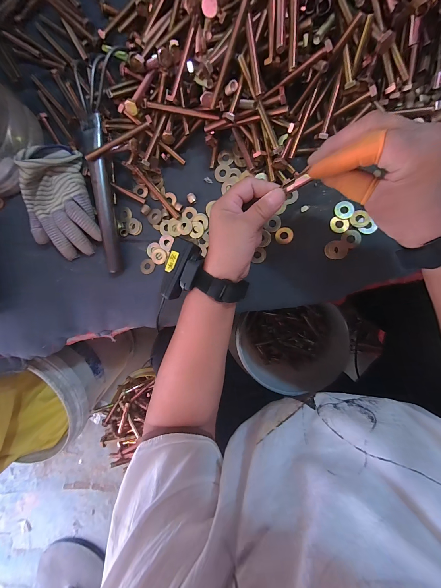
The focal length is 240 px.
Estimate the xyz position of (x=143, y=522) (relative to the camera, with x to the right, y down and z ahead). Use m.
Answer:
(-0.069, 0.204, 0.211)

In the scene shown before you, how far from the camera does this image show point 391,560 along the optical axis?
0.158m

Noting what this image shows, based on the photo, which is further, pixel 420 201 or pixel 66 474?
pixel 66 474

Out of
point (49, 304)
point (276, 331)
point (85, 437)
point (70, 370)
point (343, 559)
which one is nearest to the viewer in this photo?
point (343, 559)

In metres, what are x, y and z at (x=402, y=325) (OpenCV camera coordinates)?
(0.361, 0.062, 0.468)

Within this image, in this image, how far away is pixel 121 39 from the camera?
354mm

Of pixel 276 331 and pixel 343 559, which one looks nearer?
pixel 343 559

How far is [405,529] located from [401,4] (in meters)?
0.479

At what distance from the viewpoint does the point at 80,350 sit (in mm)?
624

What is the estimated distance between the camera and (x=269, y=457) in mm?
254

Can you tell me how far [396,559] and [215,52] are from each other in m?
0.485

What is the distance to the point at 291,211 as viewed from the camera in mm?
334

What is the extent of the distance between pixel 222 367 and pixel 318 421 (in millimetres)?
135

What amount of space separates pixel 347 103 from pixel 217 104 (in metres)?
0.159

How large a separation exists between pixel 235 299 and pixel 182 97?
11.27 inches

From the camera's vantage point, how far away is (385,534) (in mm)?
168

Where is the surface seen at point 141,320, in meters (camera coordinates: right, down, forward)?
(-0.131, 0.044, 0.389)

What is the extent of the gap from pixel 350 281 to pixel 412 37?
0.275m

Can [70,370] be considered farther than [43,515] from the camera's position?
No

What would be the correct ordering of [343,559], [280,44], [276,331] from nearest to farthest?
[343,559]
[280,44]
[276,331]

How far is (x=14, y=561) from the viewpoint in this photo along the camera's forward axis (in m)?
1.023

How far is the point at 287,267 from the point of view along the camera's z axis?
13.35 inches

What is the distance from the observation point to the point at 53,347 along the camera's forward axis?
399 millimetres
